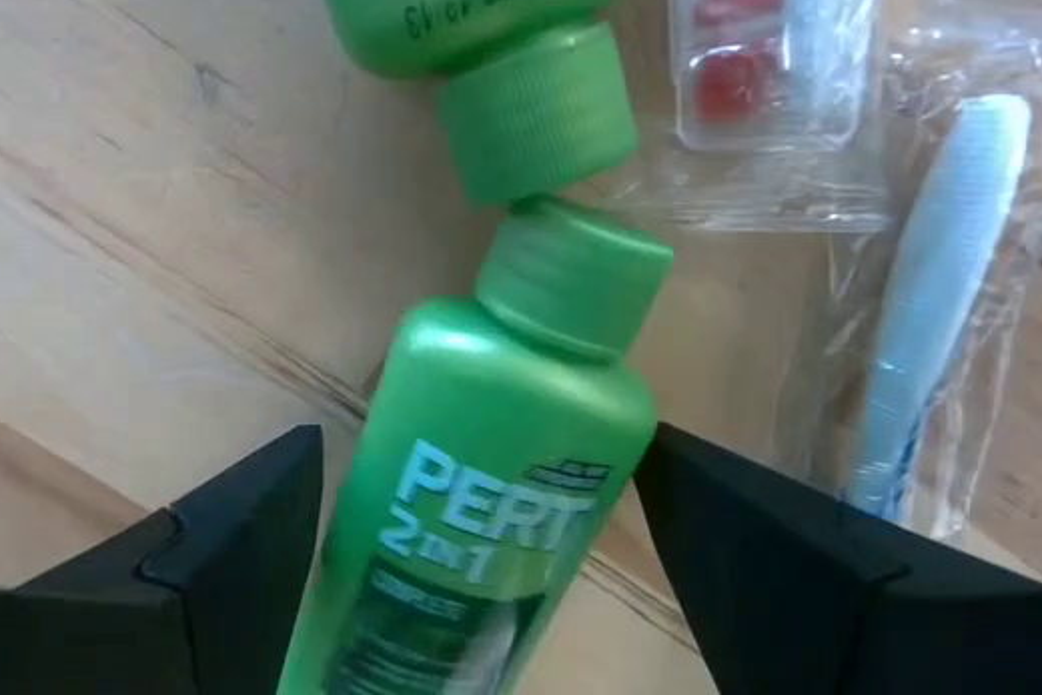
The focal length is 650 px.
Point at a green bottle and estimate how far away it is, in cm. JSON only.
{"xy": [511, 421], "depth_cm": 8.0}
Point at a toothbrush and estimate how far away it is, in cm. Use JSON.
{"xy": [970, 183], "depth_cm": 8.6}
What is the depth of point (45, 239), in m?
0.102
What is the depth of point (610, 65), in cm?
7.0
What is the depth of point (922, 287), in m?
0.092
